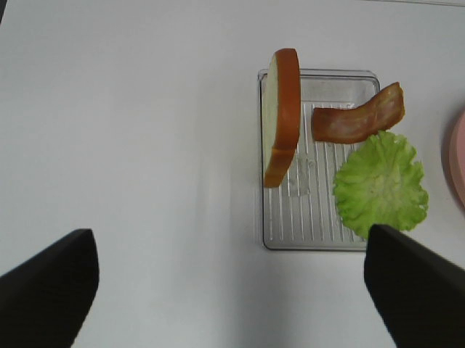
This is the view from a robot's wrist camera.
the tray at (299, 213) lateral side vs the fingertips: right
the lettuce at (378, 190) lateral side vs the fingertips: right
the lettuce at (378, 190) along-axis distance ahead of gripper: 0.236 metres
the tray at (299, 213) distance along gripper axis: 0.246 metres
